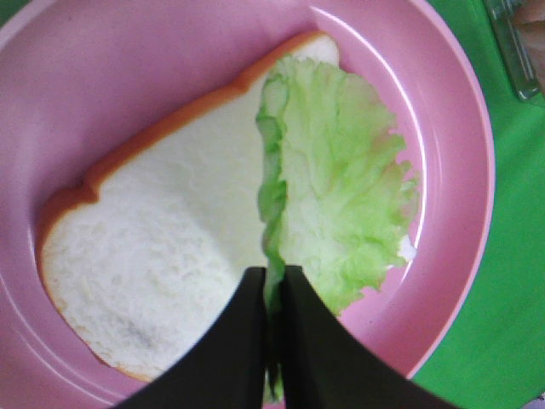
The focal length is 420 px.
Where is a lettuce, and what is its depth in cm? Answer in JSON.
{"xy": [337, 198], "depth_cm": 15.7}
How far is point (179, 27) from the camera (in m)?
0.140
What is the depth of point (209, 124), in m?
0.139
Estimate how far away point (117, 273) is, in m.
0.144
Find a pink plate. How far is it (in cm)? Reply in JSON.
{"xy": [94, 70], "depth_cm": 13.8}
